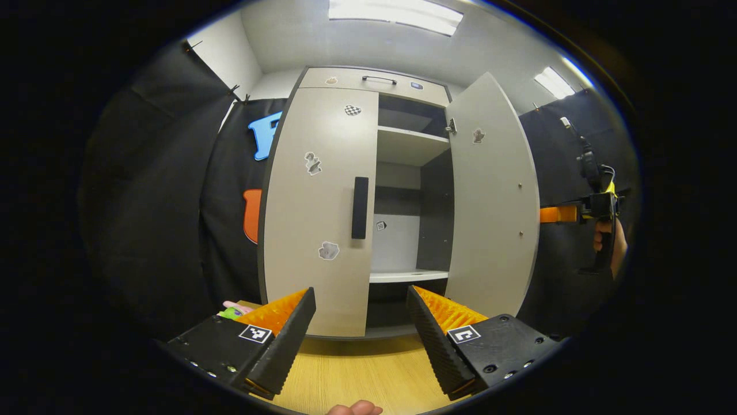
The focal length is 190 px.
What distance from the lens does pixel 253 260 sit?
28.01 inches

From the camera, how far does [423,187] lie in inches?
27.42

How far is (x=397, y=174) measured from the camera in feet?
2.35

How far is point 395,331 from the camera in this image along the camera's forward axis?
473 millimetres

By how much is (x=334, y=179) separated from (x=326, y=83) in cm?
34.8

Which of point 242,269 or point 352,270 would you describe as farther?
point 242,269

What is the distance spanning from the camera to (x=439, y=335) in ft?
0.23

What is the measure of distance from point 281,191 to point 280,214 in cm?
5.5

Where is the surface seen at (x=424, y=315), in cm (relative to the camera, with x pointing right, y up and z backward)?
(3.7, -7.8, -9.7)

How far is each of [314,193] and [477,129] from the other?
0.41 meters

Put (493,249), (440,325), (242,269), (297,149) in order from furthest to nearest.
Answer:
(242,269) > (297,149) > (493,249) > (440,325)

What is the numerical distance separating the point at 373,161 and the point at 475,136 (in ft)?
0.85

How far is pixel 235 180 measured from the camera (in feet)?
2.34

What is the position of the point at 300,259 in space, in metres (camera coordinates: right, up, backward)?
(-0.143, -0.120, -0.365)

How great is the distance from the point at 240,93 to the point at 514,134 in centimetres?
132.4

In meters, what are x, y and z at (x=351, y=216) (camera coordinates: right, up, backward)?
(-0.033, -0.016, -0.389)

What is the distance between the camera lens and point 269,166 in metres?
0.36

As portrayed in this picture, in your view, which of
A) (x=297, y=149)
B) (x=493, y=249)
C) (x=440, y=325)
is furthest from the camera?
(x=297, y=149)

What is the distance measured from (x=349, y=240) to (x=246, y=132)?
88.4cm

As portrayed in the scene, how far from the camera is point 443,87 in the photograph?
0.48 meters

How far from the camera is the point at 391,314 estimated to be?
59.3 cm

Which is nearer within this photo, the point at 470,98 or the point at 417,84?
the point at 470,98

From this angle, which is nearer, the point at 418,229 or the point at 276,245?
the point at 276,245
